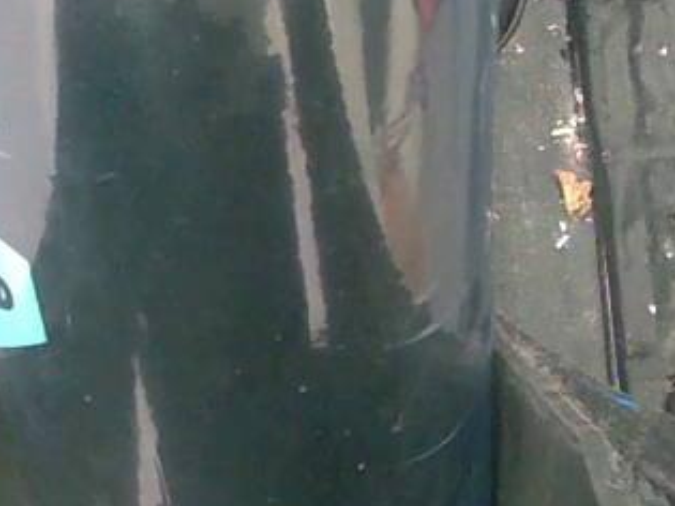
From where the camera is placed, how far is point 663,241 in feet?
0.89

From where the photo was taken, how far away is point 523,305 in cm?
27.7

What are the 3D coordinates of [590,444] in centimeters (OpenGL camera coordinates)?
(2.5, -1.9, -9.5)

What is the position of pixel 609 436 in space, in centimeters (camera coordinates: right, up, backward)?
(2.7, -1.8, -9.5)

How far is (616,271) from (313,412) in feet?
0.65

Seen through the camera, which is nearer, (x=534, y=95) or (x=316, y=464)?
(x=316, y=464)

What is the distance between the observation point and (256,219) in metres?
0.08

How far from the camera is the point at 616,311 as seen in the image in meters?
0.27

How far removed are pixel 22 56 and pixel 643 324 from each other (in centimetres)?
23.0

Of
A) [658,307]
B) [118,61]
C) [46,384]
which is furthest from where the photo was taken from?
[658,307]

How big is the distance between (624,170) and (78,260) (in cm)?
22.2

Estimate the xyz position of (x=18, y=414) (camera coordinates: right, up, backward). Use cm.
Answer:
(-3.5, -1.8, -10.1)

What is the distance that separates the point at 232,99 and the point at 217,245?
0.044ft

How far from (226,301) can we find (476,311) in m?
0.03

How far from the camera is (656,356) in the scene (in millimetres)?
269

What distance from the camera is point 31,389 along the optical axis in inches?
3.73

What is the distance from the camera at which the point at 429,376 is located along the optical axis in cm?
9.7

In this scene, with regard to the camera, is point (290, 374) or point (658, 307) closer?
point (290, 374)

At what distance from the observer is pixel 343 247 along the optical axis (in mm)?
85

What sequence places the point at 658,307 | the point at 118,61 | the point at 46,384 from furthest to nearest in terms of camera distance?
the point at 658,307
the point at 46,384
the point at 118,61

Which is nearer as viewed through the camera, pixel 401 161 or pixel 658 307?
pixel 401 161

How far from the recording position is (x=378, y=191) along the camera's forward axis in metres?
0.08
